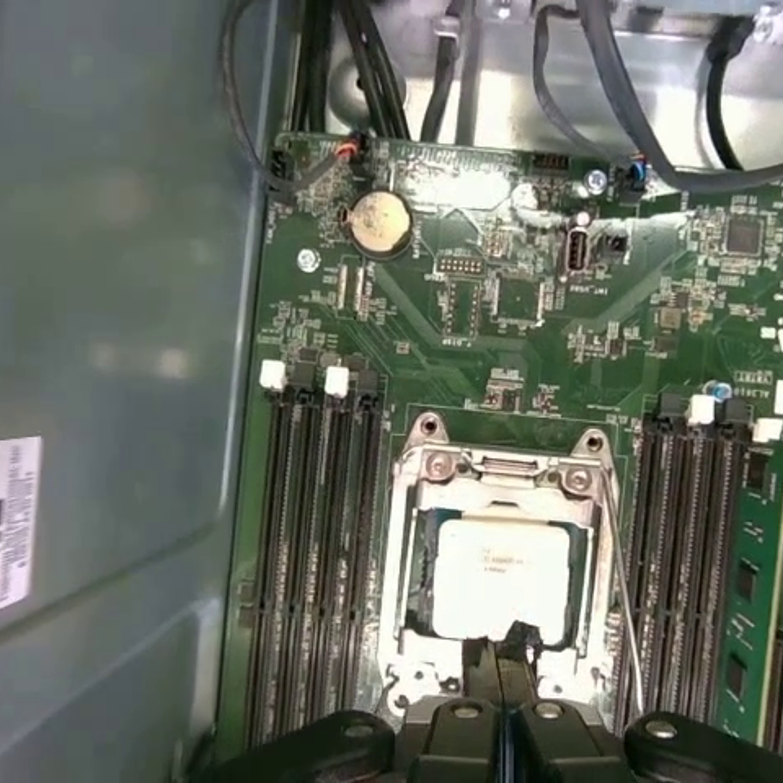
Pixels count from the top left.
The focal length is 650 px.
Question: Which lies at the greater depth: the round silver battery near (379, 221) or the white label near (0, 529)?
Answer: the round silver battery

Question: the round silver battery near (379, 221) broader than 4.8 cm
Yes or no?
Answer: no

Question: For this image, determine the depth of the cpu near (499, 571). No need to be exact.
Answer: 21 cm

